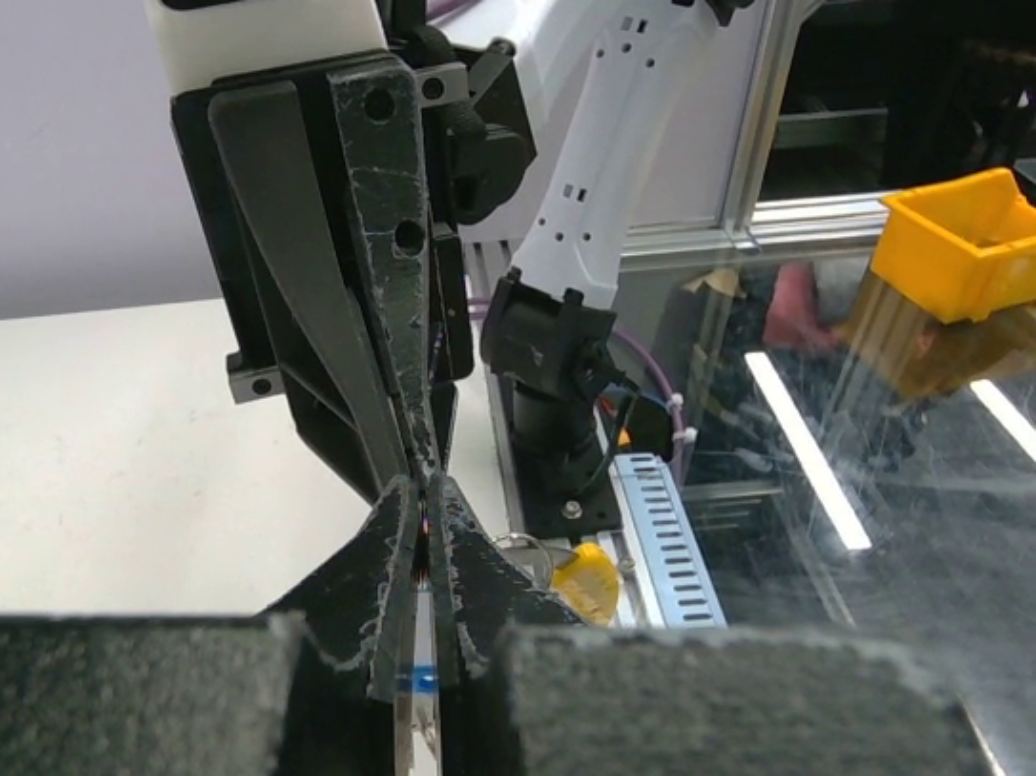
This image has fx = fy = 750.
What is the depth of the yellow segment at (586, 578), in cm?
47.3
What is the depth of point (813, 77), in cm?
217.6
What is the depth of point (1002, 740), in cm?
41.0
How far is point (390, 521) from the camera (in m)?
0.116
